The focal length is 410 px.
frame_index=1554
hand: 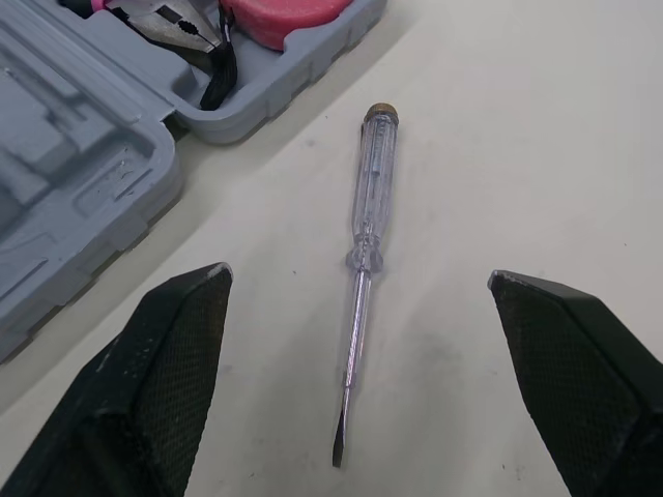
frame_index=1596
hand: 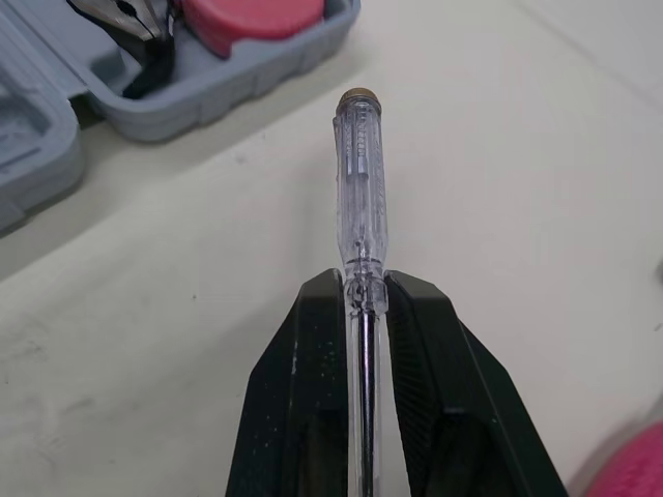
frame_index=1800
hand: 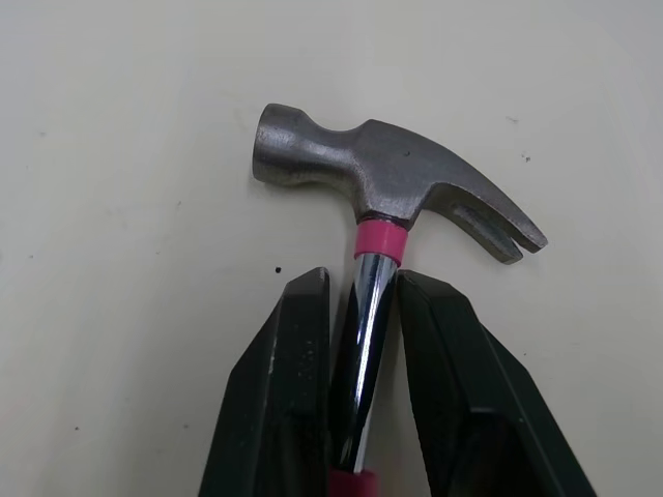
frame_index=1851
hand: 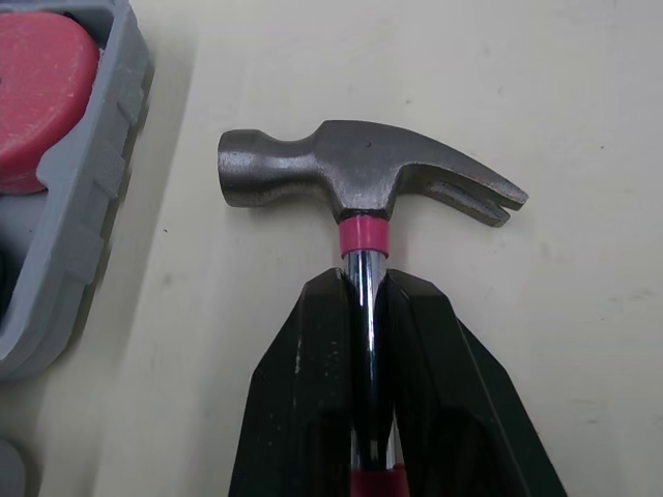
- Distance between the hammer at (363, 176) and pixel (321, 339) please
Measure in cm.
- Approximately 4.5 centimeters.
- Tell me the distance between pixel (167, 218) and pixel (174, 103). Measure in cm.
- Approximately 4.0 centimeters.
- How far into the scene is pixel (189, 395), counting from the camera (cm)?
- Approximately 9.6 centimeters.
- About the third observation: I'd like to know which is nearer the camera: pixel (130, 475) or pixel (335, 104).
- Pixel (130, 475).
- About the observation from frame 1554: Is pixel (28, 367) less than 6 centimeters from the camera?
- No.
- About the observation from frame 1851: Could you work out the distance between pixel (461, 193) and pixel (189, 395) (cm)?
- Approximately 8.4 centimeters.
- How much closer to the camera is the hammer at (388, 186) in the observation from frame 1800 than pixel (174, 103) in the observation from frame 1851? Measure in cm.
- 2.9 centimeters.
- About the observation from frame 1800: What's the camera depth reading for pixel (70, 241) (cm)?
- Approximately 9.8 centimeters.
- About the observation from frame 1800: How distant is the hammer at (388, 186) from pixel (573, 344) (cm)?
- Approximately 6.0 centimeters.
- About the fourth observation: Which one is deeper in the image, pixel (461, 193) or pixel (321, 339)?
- Pixel (461, 193).
